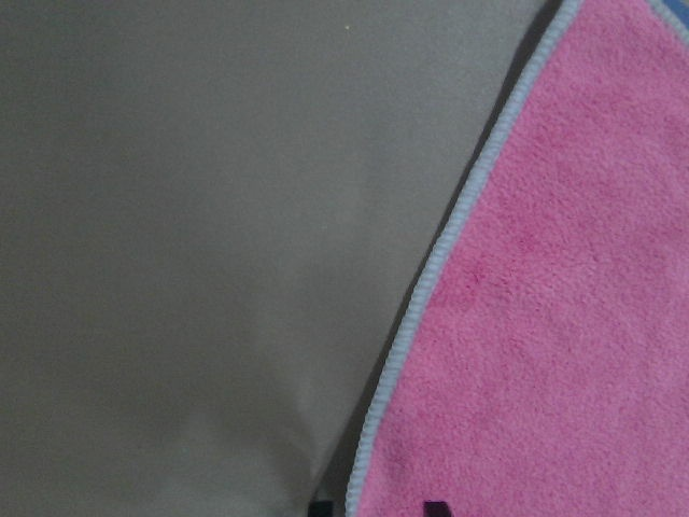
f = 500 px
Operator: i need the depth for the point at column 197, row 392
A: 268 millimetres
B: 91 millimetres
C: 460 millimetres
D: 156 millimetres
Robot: D
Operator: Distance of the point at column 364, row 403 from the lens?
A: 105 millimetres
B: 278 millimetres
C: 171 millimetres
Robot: C
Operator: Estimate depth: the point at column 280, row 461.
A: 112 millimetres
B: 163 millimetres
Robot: B
